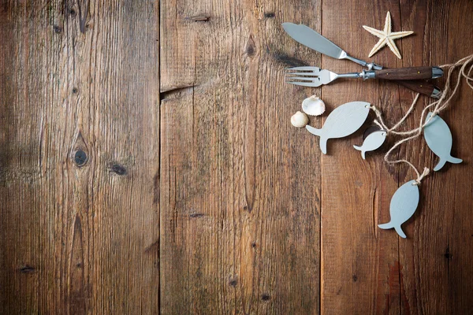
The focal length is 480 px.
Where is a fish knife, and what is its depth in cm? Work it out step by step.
Location: (339, 53)
Endpoints: (282, 26), (440, 92)
Size in pixels = √((440 − 282)² + (92 − 26)²) = 171 px
Actual size ≈ 20.5 cm
Depth = focal length × actual size / size in pixels = 480 × 20.5 / 171 = 57.5 cm
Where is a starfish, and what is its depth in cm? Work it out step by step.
Location: (386, 37)
Endpoints: (363, 27), (409, 35)
Size in pixels = √((409 − 363)² + (35 − 27)²) = 47 px
Actual size ≈ 5.7 cm
Depth = focal length × actual size / size in pixels = 480 × 5.7 / 47 = 58.2 cm
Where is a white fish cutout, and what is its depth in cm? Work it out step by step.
Location: (341, 122)
Endpoints: (320, 137), (369, 103)
Size in pixels = √((369 − 320)² + (137 − 103)²) = 60 px
Actual size ≈ 7.1 cm
Depth = focal length × actual size / size in pixels = 480 × 7.1 / 60 = 56.8 cm
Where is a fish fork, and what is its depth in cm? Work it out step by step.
Location: (329, 75)
Endpoints: (285, 77), (441, 72)
Size in pixels = √((441 − 285)² + (77 − 72)²) = 156 px
Actual size ≈ 18.9 cm
Depth = focal length × actual size / size in pixels = 480 × 18.9 / 156 = 58.2 cm
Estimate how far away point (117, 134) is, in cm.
60.3
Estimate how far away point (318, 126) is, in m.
0.596
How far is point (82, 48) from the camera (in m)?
0.601
